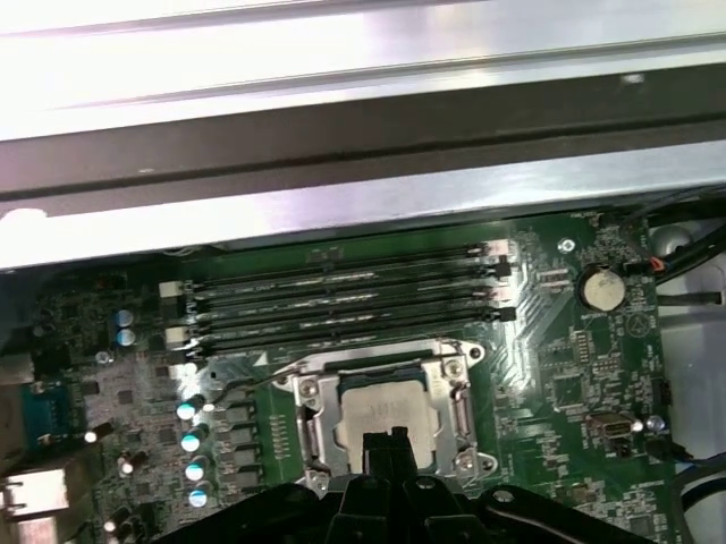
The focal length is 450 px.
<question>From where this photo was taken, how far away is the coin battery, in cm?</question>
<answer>21.7</answer>
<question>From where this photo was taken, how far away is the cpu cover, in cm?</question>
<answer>21.5</answer>
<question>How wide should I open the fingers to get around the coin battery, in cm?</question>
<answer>2.3</answer>
